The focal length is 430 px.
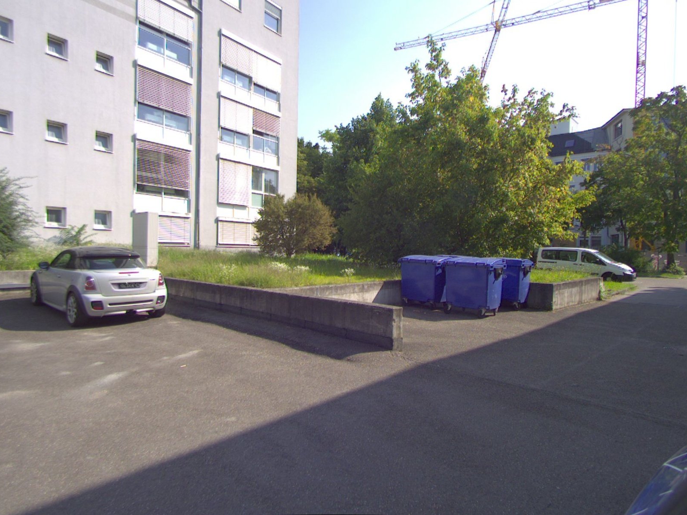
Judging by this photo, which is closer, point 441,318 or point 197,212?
point 441,318

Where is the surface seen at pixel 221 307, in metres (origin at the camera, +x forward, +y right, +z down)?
(8.89, -2.56, 1.00)

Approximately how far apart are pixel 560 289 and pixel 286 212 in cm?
1191

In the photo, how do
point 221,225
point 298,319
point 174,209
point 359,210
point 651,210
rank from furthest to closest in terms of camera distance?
point 651,210, point 221,225, point 174,209, point 359,210, point 298,319

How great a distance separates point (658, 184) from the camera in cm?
3297

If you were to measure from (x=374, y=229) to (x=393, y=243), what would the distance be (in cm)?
108

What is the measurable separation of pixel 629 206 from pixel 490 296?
34.8 metres

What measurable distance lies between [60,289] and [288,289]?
171 inches

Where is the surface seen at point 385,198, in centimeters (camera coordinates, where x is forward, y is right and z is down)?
(1597, 156, -214)

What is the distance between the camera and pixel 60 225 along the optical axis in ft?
52.3

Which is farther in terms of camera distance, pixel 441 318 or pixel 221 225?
pixel 221 225

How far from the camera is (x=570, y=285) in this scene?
1227 cm

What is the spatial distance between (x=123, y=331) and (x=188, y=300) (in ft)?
8.55

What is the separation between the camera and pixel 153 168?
22.4 metres

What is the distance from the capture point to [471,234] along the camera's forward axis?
16593 millimetres

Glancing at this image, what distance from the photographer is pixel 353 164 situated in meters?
17.8

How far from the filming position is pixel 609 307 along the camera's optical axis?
485 inches

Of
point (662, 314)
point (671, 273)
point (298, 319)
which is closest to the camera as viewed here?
point (298, 319)

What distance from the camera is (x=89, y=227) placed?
16637mm

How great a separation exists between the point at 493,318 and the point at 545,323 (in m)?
1.05

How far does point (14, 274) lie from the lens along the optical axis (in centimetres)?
1024

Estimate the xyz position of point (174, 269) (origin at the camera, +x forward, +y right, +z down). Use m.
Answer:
(11.08, -4.42, 0.30)

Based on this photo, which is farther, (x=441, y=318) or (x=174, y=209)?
(x=174, y=209)
